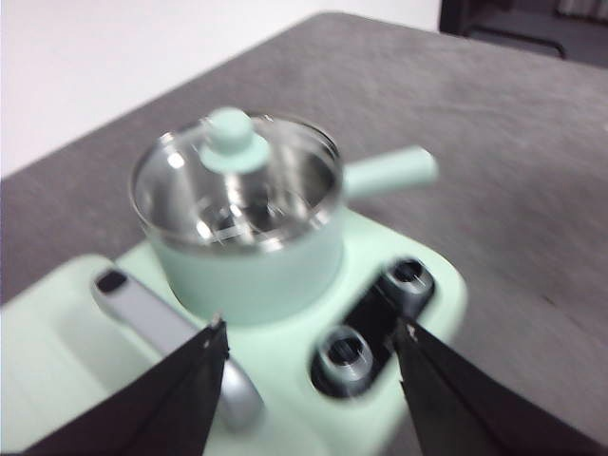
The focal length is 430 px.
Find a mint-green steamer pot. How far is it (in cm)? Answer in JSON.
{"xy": [235, 246], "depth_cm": 26.8}
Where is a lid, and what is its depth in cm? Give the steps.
Position in the image: (222, 163)
Opposite edges: (133, 173), (340, 189)
Size in the image = √((340 - 133)² + (189 - 173)²) = 208 px
True size ≈ 15.4 cm
Distance from the camera = focal length × true size / size in the image = 430 × 15.4 / 208 = 31.8 cm
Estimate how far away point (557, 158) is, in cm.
54.9
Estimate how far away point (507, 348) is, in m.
0.37
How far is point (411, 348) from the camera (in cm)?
10.1
